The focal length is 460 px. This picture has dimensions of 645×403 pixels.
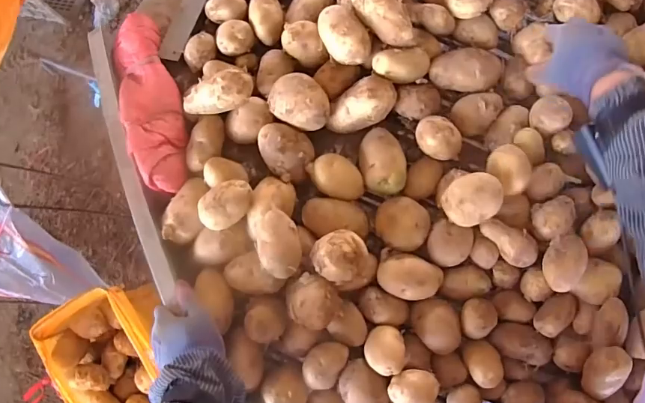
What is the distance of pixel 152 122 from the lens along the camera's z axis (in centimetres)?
56.9

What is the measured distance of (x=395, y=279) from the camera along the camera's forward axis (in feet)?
1.717

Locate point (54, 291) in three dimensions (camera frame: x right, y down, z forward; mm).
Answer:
(-614, 199, 912)

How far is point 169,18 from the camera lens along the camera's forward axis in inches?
25.86

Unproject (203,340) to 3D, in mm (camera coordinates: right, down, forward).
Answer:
(-135, 155, 491)

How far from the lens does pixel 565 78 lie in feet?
1.376

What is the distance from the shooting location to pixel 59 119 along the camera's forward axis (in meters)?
1.447

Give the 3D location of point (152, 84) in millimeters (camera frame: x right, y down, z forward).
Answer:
(-233, -160, 586)

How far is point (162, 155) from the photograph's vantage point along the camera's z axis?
55.7cm

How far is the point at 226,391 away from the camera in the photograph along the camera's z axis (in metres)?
0.445

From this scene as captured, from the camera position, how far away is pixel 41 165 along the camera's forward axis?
141.3 cm

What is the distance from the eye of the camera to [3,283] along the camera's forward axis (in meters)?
0.849
